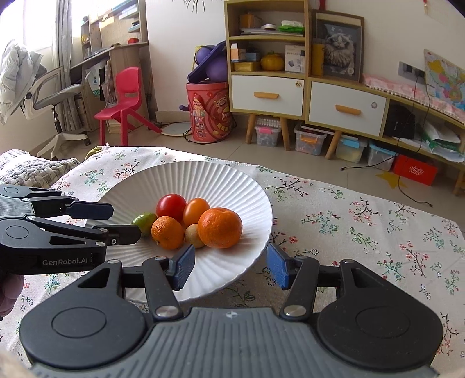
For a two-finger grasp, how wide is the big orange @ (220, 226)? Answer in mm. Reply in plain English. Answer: Looks like 40 mm.
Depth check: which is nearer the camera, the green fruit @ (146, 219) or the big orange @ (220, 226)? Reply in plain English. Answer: Closer: the big orange
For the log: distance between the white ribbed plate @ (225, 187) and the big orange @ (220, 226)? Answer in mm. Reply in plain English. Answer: Estimated: 94 mm.
